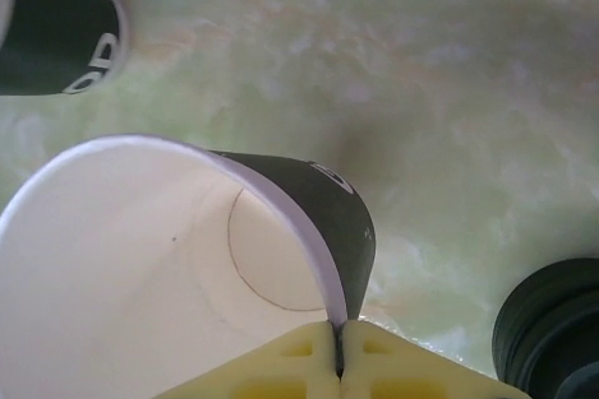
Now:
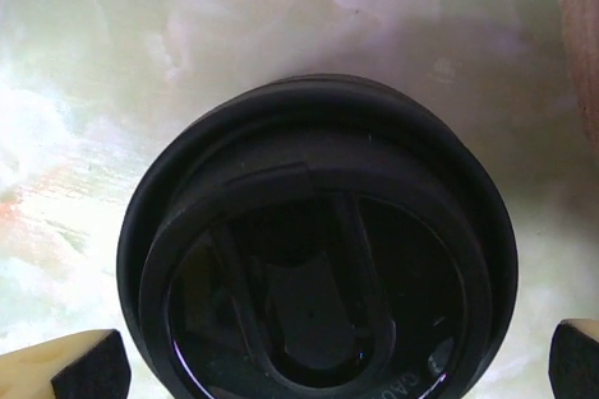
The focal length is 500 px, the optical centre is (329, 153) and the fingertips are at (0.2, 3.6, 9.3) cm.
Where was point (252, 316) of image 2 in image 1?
out of view
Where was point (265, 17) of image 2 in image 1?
[570, 219]
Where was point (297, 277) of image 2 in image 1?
out of view
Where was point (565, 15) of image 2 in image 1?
out of view
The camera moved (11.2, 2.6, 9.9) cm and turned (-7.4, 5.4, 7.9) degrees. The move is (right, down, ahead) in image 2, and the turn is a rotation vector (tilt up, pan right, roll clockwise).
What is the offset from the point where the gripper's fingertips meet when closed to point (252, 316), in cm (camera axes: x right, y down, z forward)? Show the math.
Same point in image 1: out of view, so can't triangulate
Depth ≈ 9.7 cm
Right of the camera = (x - centre x) · depth / focal length = (252 - 329) · 9.7 / 500 = -1.5 cm
Down from the camera = (y - centre y) · depth / focal length = (316 - 153) · 9.7 / 500 = 3.2 cm
From the fingertips = (right, down, depth) - fingertips = (-1.5, 3.2, 9.7) - (0.2, 3.6, 9.3) = (-1.7, -0.4, 0.4) cm
Between the fingers? maybe
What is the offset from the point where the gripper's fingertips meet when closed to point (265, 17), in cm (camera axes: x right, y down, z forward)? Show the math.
Same point in image 1: (570, 219)
Lens distortion: small
Without the rotation = (570, 219) rotated by (7.4, -5.4, -7.9) degrees = (516, 124)
Parallax in x = 516 - 265 = 251 px
Pixels from centre = 516 - 329 = 187 px
Depth = (focal length · move right - pixels from centre · move ahead) / parallax = (500 · 11.2 - 187 · 9.9) / 251 = (5600 - 1851.3) / 251 = 3748.7 / 251 = 14.9 cm
Right of the camera = (x - centre x) · depth / focal length = (265 - 329) · 14.9 / 500 = -1.9 cm
Down from the camera = (y - centre y) · depth / focal length = (17 - 153) · 14.9 / 500 = -4.1 cm
From the fingertips = (right, down, depth) - fingertips = (-1.9, -4.1, 14.9) - (0.2, 3.6, 9.3) = (-2.1, -7.7, 5.6) cm
Between the fingers? no
